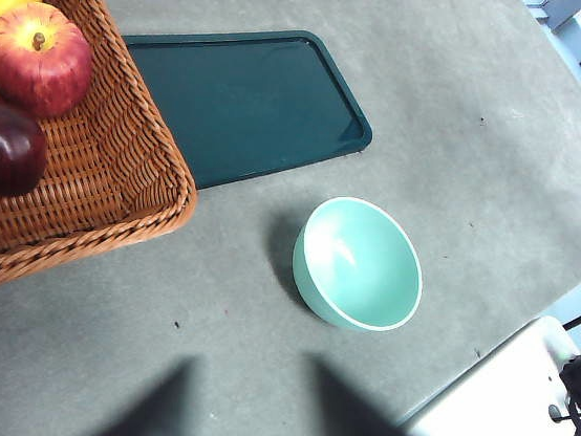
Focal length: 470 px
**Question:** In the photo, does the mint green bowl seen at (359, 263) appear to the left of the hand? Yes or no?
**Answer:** no

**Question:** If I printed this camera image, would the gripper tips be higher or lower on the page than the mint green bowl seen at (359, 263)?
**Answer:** lower

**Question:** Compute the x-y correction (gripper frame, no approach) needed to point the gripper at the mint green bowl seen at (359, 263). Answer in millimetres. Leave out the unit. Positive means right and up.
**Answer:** (103, -103)

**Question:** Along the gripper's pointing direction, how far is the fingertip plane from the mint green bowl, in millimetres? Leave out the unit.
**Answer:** 330

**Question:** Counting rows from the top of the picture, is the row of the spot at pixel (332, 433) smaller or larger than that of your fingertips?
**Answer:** larger

